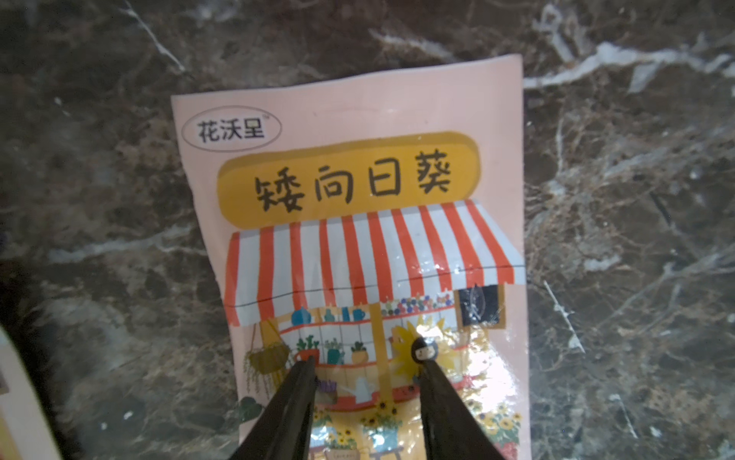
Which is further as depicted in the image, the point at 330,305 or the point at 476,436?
the point at 330,305

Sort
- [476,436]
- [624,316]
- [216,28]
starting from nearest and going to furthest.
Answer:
1. [476,436]
2. [216,28]
3. [624,316]

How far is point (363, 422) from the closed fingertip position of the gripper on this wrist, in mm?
17

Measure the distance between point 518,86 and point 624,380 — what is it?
12.2 cm

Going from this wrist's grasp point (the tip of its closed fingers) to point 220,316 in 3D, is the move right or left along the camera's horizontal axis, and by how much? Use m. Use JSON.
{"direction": "left", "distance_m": 0.052}

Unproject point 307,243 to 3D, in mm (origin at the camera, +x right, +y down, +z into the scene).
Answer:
(-20, 4, 92)

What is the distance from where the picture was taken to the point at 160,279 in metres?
0.09

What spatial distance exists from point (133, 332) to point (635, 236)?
19.4cm

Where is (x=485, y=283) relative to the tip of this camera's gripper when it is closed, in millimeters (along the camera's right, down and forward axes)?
(45, -32, 1)

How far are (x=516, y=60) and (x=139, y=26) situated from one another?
12.8 centimetres

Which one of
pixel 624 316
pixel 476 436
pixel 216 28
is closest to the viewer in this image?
pixel 476 436

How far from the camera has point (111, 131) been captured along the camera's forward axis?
85 millimetres

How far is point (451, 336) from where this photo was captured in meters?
0.10

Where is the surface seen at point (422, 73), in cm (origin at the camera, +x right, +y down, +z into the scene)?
(2.0, -5.2, 9.1)

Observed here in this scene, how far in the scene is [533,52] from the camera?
93mm

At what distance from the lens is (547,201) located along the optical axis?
0.324ft

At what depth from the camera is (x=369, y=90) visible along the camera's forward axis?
0.295 ft

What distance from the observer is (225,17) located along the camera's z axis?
8.5 cm

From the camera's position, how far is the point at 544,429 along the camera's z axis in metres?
0.11

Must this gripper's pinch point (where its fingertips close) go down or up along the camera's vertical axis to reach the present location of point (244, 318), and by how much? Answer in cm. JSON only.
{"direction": "up", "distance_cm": 2.1}

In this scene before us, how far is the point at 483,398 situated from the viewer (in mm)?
102

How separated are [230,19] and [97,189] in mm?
69

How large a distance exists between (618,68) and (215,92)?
0.15 m

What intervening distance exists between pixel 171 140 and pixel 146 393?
0.09m

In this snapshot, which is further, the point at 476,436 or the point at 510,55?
the point at 510,55

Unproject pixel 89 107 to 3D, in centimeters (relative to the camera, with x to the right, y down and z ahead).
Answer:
(-9.0, -3.7, 8.4)
